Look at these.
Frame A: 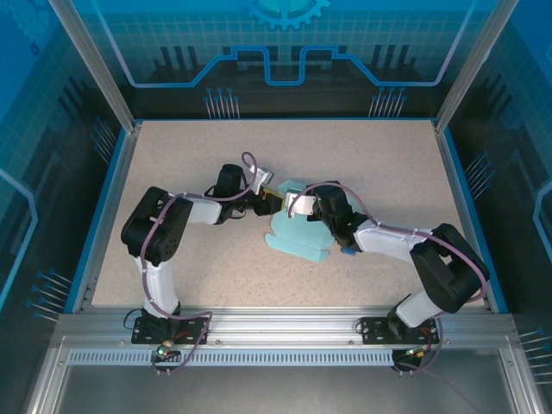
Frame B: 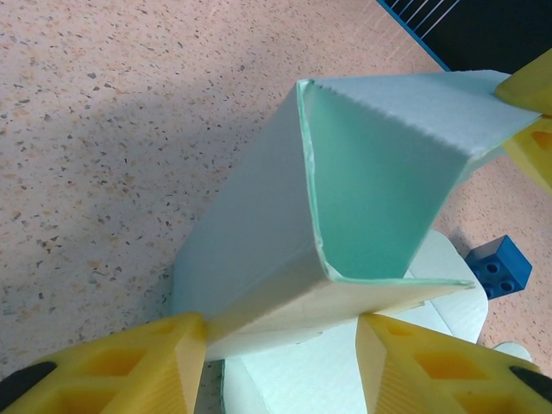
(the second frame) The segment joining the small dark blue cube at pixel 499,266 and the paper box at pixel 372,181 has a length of 23.0 centimetres.
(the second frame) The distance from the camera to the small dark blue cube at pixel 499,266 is 24.6 centimetres.
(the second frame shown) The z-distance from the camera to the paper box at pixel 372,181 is 7.4 centimetres.
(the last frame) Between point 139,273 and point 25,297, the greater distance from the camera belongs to point 139,273.
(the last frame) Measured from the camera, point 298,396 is 14.8 centimetres away.
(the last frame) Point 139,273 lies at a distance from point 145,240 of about 1.5 centimetres.
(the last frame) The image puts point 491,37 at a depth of 52.8 centimetres.
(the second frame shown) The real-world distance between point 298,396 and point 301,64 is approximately 26.1 centimetres.
